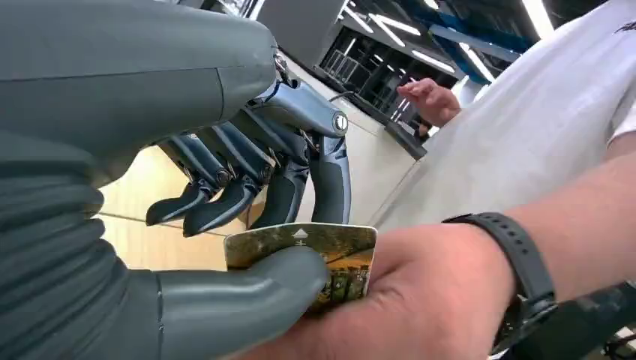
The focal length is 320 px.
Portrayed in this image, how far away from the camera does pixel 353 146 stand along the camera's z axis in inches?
18.37

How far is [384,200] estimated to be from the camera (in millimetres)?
560
